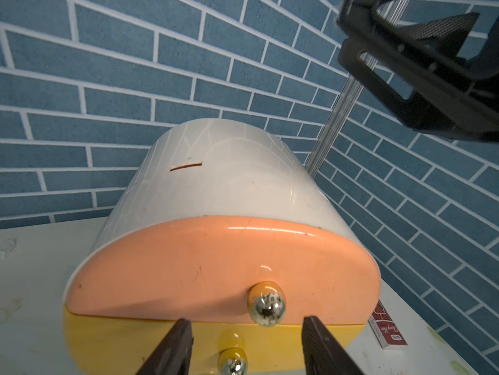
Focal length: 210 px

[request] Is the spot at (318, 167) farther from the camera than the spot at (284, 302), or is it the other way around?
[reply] spot at (318, 167)
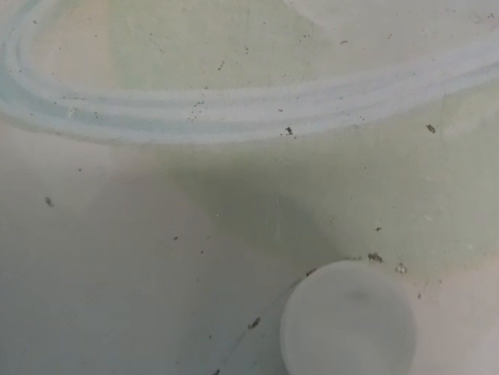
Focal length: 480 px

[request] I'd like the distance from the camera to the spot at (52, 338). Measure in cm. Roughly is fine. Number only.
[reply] 15
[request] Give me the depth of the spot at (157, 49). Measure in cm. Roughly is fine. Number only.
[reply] 18
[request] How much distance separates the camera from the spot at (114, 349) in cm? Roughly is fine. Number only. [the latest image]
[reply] 15
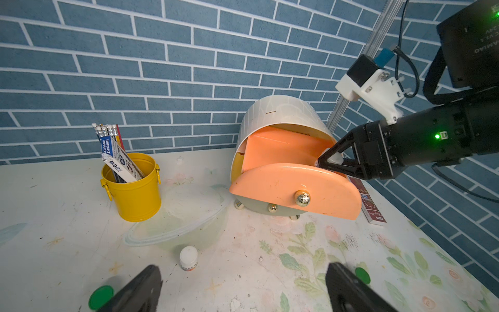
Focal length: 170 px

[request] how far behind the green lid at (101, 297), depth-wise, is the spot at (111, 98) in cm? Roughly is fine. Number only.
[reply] 19
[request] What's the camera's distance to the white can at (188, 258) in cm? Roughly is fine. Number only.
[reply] 34
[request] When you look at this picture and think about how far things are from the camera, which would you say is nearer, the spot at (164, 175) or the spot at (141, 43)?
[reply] spot at (141, 43)
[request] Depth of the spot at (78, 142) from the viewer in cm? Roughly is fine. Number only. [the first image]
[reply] 32
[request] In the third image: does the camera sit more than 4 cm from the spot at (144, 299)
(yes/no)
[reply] yes
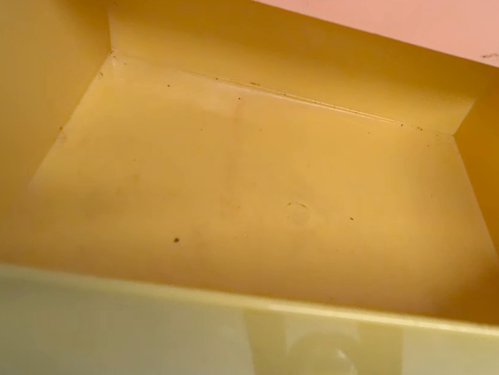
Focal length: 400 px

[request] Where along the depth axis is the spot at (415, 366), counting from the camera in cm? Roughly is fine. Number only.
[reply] 8
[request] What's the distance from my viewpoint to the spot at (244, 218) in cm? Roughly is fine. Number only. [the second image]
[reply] 16
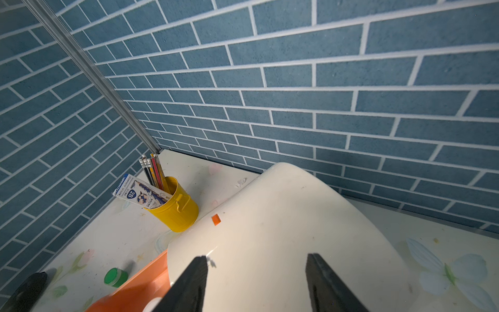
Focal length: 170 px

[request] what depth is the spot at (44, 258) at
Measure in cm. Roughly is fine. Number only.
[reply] 57
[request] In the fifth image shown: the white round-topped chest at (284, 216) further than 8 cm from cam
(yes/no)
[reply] yes
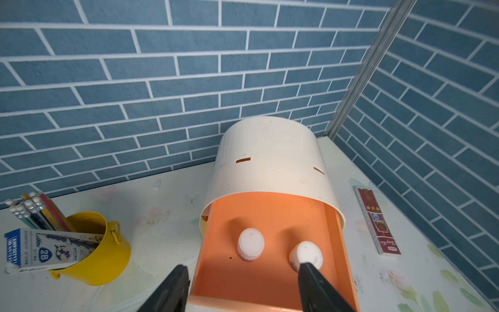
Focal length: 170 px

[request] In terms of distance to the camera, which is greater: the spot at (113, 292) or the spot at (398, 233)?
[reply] spot at (398, 233)
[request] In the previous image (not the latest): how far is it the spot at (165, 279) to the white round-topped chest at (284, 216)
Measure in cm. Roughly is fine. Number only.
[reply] 19
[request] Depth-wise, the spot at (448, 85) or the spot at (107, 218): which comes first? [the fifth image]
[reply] spot at (448, 85)
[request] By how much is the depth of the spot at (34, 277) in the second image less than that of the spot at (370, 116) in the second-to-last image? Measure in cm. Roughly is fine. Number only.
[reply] 13
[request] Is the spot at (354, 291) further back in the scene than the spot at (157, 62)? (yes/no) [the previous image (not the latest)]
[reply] no
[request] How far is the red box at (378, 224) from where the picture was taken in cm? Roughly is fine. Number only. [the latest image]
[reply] 49
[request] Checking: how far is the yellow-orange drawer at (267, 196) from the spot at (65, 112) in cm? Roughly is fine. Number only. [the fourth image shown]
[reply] 9
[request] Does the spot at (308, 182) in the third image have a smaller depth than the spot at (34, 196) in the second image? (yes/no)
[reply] no
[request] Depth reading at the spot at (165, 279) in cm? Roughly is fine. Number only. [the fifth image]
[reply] 24
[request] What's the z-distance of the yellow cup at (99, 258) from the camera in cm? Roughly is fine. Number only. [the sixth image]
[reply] 30
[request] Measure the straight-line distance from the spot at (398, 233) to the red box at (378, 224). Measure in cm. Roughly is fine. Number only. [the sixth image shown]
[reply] 7
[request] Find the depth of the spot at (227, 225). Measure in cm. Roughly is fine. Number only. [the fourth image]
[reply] 16
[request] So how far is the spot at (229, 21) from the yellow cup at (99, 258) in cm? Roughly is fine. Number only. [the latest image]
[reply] 47
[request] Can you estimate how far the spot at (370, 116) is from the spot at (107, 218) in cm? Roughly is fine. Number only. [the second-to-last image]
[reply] 78
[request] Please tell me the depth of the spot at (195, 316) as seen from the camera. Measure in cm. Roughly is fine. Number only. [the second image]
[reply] 15
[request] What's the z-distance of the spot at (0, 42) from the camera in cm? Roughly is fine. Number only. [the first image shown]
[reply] 23
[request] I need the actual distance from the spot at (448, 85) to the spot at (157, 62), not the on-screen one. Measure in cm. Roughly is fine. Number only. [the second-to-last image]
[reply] 54
